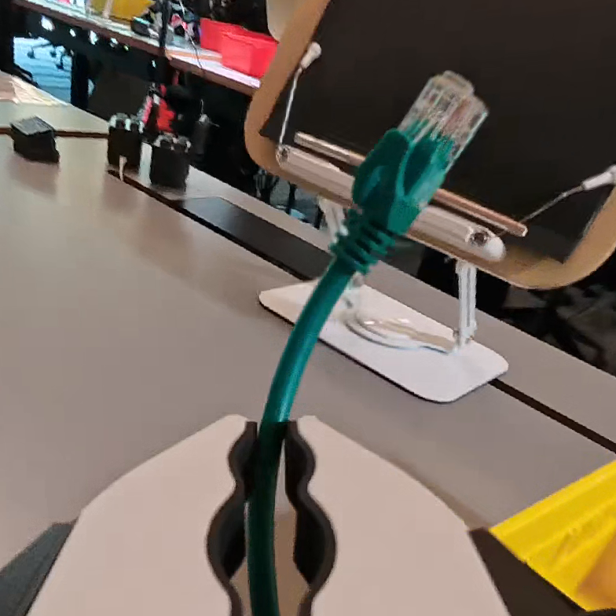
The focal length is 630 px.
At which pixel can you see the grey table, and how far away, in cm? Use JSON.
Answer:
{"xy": [9, 357], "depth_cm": 44.2}

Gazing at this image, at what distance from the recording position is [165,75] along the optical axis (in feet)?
8.699

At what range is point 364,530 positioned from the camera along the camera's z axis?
9.1 cm

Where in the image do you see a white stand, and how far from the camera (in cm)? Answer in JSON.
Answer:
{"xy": [418, 350], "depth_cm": 62.9}

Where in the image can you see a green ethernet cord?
(267,521)

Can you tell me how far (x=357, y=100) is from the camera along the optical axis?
22.43 inches

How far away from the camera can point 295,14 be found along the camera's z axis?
63.0 centimetres

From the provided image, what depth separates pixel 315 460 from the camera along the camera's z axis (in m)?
0.109

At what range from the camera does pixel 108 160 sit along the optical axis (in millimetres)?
974

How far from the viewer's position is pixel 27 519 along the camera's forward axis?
0.305 m
